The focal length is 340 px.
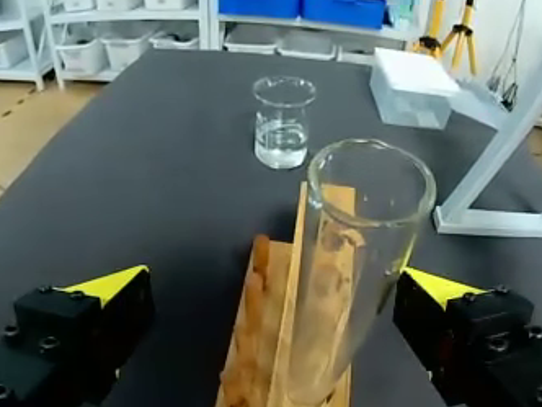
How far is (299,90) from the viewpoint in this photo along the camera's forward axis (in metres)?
0.346

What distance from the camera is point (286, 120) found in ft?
1.072

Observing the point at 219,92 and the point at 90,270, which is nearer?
the point at 90,270

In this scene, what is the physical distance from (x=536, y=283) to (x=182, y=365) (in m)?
0.321

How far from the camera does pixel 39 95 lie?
1.992 m

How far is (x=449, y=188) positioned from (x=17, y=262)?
459 mm

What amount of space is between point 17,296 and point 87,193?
0.453 feet

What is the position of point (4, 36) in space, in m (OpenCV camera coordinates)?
(-2.311, -1.302, 2.024)

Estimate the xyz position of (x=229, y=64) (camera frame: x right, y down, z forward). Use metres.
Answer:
(-0.074, -0.242, 0.569)

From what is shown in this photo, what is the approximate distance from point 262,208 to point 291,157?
0.227 ft

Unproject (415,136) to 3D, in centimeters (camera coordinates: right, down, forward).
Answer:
(19.3, -8.5, 42.7)

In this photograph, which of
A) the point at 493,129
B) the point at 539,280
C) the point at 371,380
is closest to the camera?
the point at 371,380

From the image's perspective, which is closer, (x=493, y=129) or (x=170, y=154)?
(x=170, y=154)

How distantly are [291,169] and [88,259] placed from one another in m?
0.228

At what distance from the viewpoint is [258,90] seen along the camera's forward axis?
1.100 feet

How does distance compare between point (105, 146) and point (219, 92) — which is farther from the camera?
point (219, 92)

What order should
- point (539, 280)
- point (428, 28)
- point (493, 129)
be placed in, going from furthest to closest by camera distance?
1. point (428, 28)
2. point (493, 129)
3. point (539, 280)

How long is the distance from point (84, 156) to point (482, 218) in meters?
0.455

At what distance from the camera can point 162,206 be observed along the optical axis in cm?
32.7

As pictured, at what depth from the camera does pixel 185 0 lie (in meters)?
1.597

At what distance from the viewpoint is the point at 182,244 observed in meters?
0.297

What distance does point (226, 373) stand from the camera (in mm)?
192

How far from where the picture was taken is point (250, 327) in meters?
0.226
